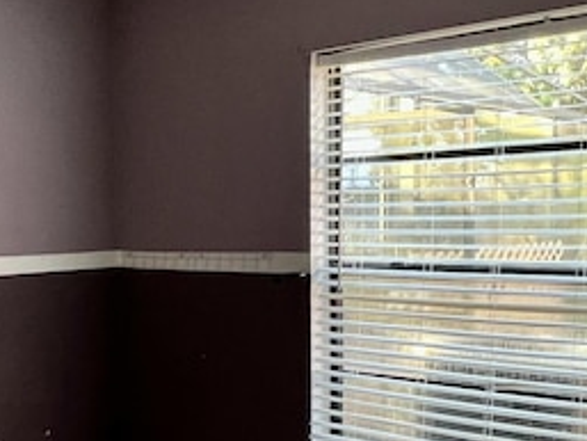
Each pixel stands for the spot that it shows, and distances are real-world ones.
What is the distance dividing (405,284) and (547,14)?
924 mm

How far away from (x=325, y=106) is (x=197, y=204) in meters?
0.66

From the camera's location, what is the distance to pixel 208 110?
3.59 m

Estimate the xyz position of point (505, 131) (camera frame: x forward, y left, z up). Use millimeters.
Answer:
(2964, -630, 266)

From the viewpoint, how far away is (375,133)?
127 inches

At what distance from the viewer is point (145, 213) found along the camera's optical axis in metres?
3.81

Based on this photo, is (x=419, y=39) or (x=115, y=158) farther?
(x=115, y=158)

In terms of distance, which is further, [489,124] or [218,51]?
[218,51]

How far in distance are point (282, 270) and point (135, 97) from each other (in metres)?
1.03

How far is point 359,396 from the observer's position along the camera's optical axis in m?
3.27

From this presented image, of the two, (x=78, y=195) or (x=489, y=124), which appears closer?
(x=489, y=124)

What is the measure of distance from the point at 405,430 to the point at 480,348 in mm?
397

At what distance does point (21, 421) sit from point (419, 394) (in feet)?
5.03

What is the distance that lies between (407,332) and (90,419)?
4.76 ft

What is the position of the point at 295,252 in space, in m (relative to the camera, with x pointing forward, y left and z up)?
(3.37, 0.00, -0.12)

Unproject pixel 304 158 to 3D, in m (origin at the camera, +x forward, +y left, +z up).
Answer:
(3.34, -0.03, 0.22)

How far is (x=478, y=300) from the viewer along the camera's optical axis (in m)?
3.01

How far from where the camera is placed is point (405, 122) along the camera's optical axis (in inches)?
124

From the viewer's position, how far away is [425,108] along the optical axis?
10.2ft

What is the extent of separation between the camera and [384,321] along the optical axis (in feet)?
10.5

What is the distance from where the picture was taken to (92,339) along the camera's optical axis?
377 cm
